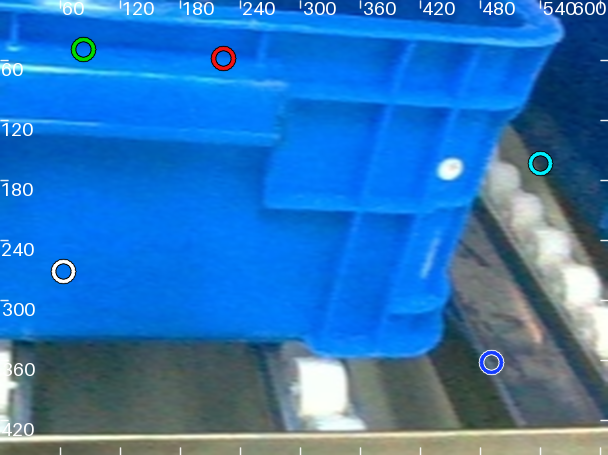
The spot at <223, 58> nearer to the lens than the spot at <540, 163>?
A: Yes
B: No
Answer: A
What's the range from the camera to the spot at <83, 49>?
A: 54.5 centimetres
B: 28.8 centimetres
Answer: B
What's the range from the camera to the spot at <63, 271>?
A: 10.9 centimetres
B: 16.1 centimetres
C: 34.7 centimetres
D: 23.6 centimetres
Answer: C
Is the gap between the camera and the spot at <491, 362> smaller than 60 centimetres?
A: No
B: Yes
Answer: B
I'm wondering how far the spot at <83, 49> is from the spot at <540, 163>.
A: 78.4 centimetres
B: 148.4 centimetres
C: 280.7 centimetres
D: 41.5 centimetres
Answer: D
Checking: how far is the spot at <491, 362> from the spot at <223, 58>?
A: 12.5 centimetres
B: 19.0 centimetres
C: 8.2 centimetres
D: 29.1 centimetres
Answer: B
